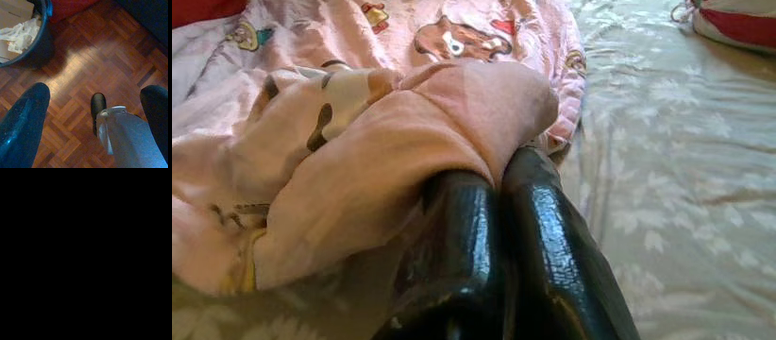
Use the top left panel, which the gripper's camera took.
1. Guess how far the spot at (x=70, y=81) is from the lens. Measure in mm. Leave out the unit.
652
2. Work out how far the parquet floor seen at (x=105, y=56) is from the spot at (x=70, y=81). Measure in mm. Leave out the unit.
196
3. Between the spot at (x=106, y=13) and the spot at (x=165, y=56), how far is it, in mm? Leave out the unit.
339
